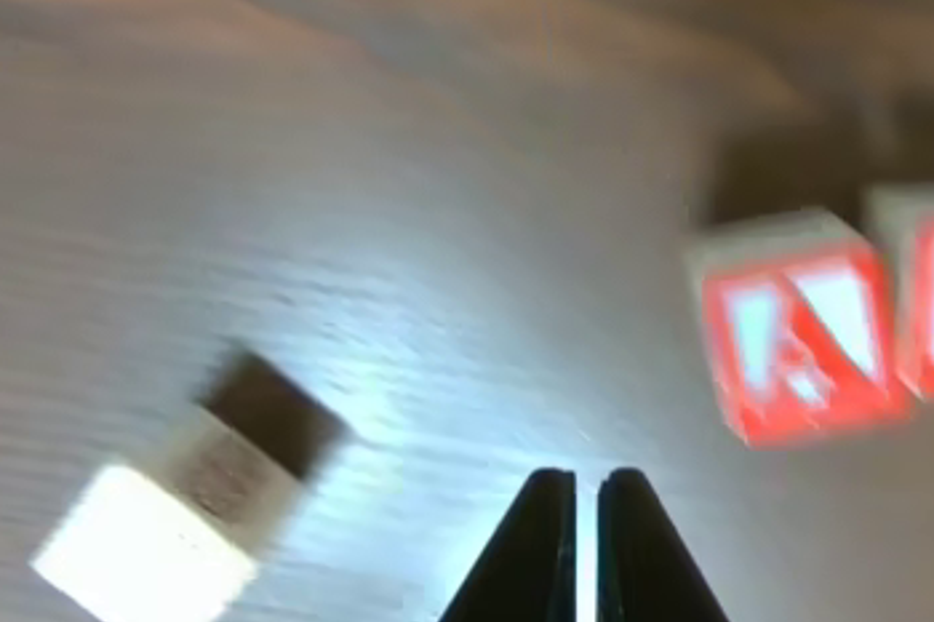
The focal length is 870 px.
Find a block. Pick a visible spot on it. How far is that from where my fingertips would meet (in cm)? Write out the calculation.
Where the fingertips would meet: at (571, 513), depth ≈ 9.5 cm
Block: at (791, 281), depth ≈ 14.4 cm
Ahead = object depth - fingertip depth = 14.4 - 9.5 = 4.9 cm
Right of the fingertips ≈ 3.6 cm
Down from the fingertips ≈ -2.1 cm
Distance = sqrt(ahead^2 + right^2 + down^2) = sqrt(4.9^2 + 3.6^2 + (-2.1)^2) = 6.4 cm
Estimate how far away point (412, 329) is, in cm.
18.0
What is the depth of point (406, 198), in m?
0.18
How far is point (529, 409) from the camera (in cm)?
18.1
